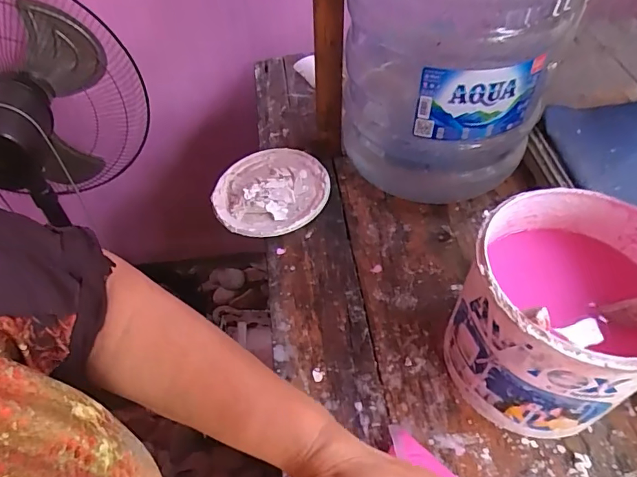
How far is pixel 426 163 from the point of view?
60.9 cm

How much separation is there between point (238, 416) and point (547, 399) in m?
0.28

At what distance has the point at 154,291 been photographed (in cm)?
34.1

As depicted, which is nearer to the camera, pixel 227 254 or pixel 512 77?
pixel 512 77

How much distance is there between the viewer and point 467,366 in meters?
0.48

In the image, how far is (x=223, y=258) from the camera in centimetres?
143.4

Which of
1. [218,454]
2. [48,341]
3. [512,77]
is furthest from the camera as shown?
[218,454]

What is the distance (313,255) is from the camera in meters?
0.64

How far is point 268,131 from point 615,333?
1.871 ft

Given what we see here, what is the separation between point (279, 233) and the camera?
2.156 ft

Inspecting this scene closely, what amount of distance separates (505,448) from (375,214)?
1.085ft

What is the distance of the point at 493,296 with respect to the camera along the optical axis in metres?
0.39

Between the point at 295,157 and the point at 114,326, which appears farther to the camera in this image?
the point at 295,157

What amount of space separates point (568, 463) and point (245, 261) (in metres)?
1.07

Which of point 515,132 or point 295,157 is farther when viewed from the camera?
point 295,157

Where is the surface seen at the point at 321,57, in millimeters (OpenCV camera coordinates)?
(3, -247, 643)

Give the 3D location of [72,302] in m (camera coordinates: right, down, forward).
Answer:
(-0.154, 0.040, 0.285)

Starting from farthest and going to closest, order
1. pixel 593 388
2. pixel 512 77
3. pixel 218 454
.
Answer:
pixel 218 454 → pixel 512 77 → pixel 593 388

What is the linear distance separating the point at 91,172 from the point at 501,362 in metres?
0.84

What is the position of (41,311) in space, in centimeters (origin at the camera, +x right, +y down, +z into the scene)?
(-16.2, 4.3, 26.5)

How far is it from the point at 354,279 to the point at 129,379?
35.1cm

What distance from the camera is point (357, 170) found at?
0.73 meters

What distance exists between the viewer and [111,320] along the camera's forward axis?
0.32 m
